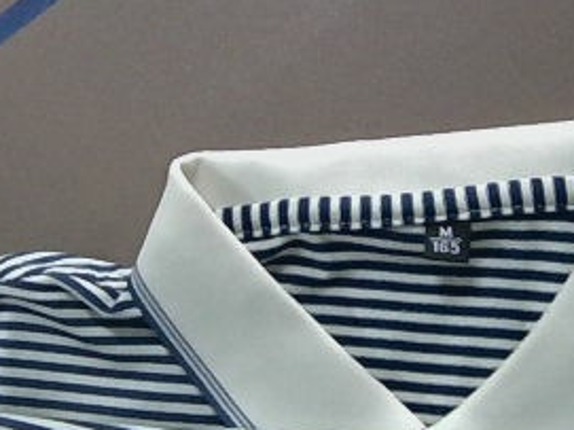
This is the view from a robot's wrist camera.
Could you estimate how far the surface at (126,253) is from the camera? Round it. About 13 in
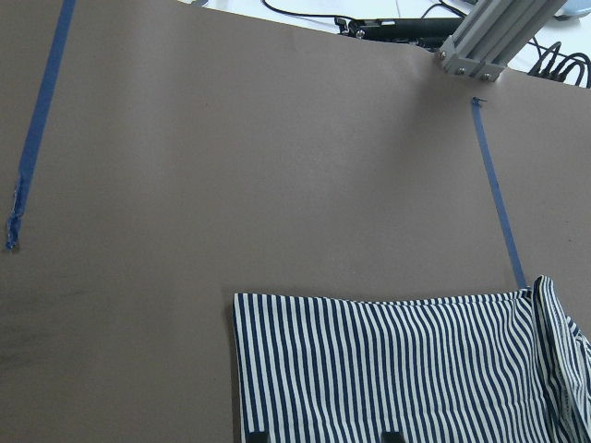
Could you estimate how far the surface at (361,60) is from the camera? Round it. About 17 in
